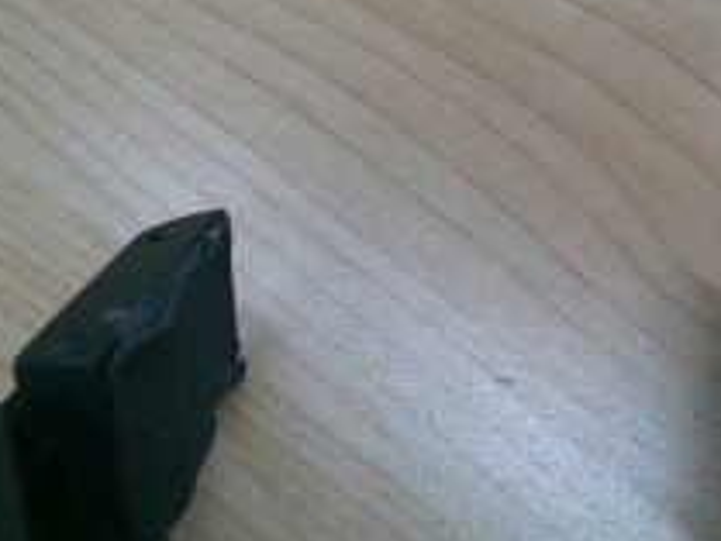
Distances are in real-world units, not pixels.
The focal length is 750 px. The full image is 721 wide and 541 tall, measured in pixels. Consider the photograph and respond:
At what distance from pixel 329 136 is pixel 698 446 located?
2.88 inches

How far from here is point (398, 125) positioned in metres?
0.124

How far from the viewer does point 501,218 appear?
11.5cm

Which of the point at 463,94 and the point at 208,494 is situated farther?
the point at 463,94

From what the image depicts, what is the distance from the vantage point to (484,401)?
0.341ft

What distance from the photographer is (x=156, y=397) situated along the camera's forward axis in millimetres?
72

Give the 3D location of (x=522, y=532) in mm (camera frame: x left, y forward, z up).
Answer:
(-21, 97, -33)

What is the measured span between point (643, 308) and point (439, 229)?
3.3cm

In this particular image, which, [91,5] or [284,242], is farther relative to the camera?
[91,5]

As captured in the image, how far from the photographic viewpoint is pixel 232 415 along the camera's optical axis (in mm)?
106

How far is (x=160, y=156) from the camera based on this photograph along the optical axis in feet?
0.411

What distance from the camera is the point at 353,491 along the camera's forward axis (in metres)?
0.101

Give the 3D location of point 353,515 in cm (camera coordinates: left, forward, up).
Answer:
(0.1, 9.9, -3.1)

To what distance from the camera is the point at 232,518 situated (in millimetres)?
101

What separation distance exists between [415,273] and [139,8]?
74 mm

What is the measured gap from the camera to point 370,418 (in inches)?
4.11

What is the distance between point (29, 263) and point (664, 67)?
0.109m

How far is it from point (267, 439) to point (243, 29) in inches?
2.91

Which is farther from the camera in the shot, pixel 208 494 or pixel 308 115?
pixel 308 115

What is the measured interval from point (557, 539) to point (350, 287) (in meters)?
0.045

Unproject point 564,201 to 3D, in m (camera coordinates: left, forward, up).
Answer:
(-0.032, 0.116, 0.011)
